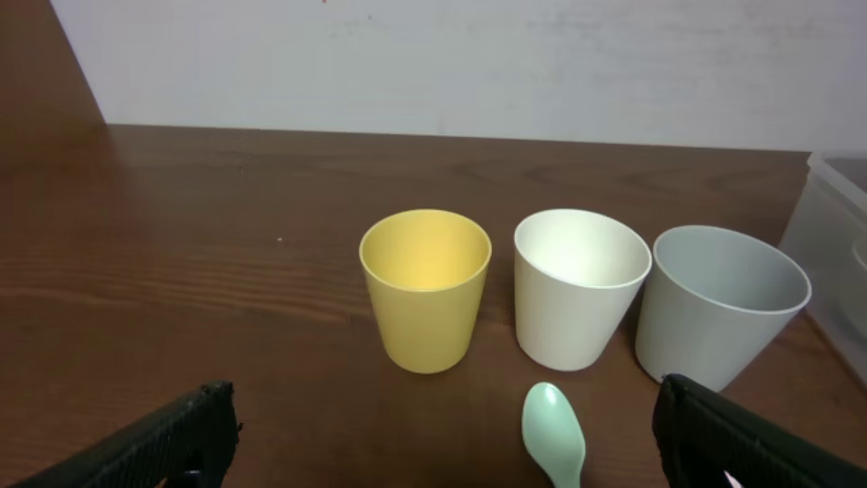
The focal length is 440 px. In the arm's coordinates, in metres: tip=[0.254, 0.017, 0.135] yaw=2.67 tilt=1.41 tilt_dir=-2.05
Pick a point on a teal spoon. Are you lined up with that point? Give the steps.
Teal spoon: at (552, 433)
Where the gripper would land if it went straight down: below the image
Offset right in the image: about 0.068 m
Offset up in the image: about 0.077 m
Image right, in the arm's axes = (cos(yaw), sin(yaw)) = (cos(2.67), sin(2.67)) = (-0.891, 0.454)
Image up, in the arm's axes = (-sin(yaw), cos(yaw)) = (-0.454, -0.891)
Move = offset right * image right + offset up * image up = 0.068 * (-0.891, 0.454) + 0.077 * (-0.454, -0.891) = (-0.096, -0.038) m
Goal = tip + move = (0.254, 0.017) + (-0.096, -0.038) = (0.158, -0.021) m
Length of the move = sqrt((-0.096)^2 + (-0.038)^2) = 0.103 m
Lined up (within 0.02 m)? 0.103 >= 0.02, so no
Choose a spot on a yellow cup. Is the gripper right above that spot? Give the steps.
Yellow cup: at (426, 246)
Where the gripper would land if it went straight down: below the image
Offset right in the image: about -0.003 m
Offset up in the image: about 0.180 m
Image right, in the arm's axes = (cos(yaw), sin(yaw)) = (cos(2.67), sin(2.67)) = (-0.891, 0.454)
Image up, in the arm's axes = (-sin(yaw), cos(yaw)) = (-0.454, -0.891)
Move = offset right * image right + offset up * image up = -0.003 * (-0.891, 0.454) + 0.180 * (-0.454, -0.891) = (-0.079, -0.162) m
Goal = tip + move = (0.254, 0.017) + (-0.079, -0.162) = (0.175, -0.145) m
Length of the move = sqrt((-0.079)^2 + (-0.162)^2) = 0.180 m
Lined up (within 0.02 m)? 0.180 >= 0.02, so no
